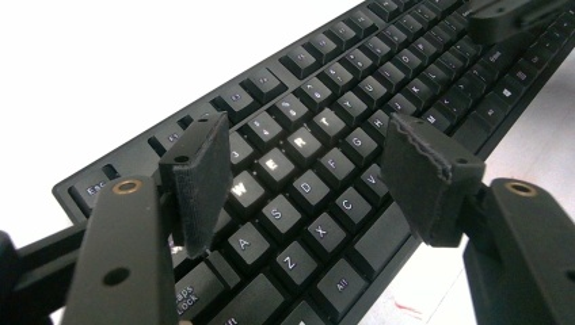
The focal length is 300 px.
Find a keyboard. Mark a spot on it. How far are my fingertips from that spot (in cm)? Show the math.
Where the fingertips would meet: at (300, 149), depth ≈ 10.8 cm
Keyboard: at (313, 247), depth ≈ 12.8 cm
Forward = object depth - fingertip depth = 12.8 - 10.8 = 2.0 cm
Right of the fingertips ≈ 0.7 cm
Down from the fingertips ≈ 4.2 cm
Total distance = √(forward² + right² + down²) = √(2.0² + 0.7² + 4.2²) = 4.7 cm
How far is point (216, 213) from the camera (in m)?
0.10
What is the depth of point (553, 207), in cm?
6.5
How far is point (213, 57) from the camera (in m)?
0.19
